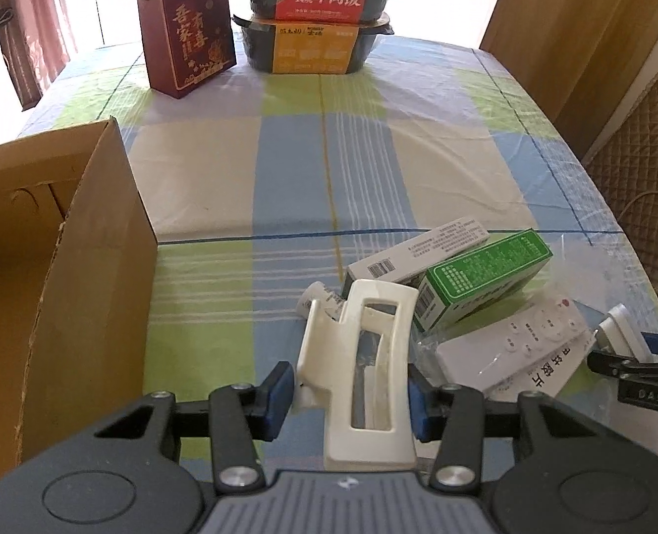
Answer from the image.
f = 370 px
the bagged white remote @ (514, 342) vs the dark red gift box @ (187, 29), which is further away the dark red gift box
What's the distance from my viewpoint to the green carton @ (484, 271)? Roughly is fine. 24 cm
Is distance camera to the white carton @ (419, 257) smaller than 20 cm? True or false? false
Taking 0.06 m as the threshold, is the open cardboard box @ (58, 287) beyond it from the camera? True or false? true
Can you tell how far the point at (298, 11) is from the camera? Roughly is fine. 35 cm
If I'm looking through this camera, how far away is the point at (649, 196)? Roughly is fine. 60 cm
